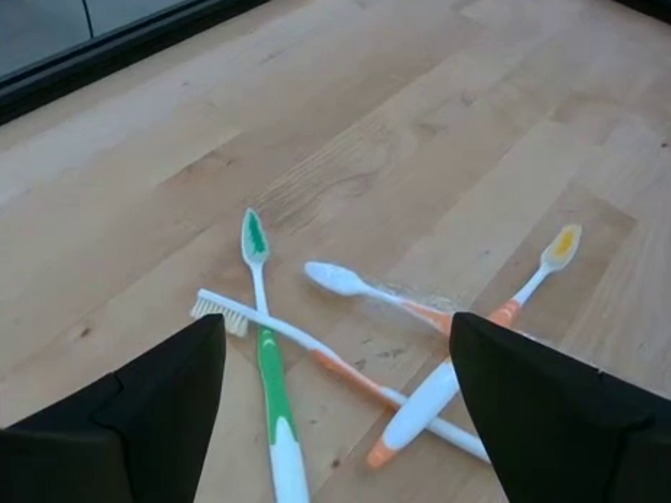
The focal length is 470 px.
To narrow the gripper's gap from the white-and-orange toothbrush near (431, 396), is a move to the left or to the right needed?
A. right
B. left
A. right
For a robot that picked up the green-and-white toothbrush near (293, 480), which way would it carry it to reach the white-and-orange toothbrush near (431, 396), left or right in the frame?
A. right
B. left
A. right
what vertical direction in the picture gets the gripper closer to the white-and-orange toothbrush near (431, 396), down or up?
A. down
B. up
A. down
